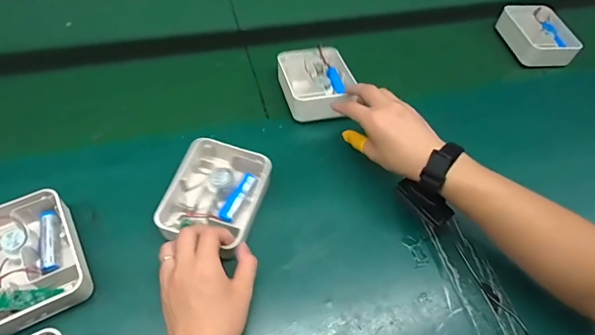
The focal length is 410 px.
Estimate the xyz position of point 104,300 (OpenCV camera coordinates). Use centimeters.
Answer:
(-21.2, 14.6, 44.8)

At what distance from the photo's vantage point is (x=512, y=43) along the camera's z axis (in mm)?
728

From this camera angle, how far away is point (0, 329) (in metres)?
0.406

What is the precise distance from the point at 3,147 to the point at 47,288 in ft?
0.805

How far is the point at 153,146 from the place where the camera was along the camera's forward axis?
57.7 centimetres

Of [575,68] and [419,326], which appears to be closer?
[419,326]

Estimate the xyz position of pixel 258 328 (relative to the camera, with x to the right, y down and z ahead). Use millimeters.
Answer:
(-42, 174, 441)

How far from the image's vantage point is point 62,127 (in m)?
0.585

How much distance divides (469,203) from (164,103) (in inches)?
18.15

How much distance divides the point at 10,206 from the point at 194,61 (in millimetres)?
352

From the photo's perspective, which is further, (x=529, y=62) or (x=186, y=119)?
(x=529, y=62)

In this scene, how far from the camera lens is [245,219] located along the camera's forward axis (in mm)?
459

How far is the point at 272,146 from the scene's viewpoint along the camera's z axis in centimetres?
56.9

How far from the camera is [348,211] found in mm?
519

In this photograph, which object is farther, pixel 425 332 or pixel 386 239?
pixel 386 239

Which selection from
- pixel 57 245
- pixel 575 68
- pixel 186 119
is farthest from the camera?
pixel 575 68

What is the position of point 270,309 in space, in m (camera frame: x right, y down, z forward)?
(-0.030, 0.159, 0.455)

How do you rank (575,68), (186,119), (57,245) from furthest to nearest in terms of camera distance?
(575,68)
(186,119)
(57,245)

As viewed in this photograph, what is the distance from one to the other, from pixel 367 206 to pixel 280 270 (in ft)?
0.449

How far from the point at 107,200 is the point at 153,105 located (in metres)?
0.185

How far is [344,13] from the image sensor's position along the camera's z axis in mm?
951

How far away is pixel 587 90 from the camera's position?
673mm

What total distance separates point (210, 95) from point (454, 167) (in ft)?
1.276
